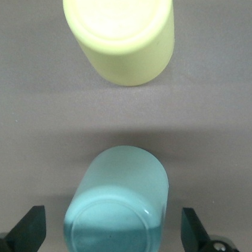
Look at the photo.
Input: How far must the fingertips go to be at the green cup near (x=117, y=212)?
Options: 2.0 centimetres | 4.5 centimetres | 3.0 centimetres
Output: 4.5 centimetres
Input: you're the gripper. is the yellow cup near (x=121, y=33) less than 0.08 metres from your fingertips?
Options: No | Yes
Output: No
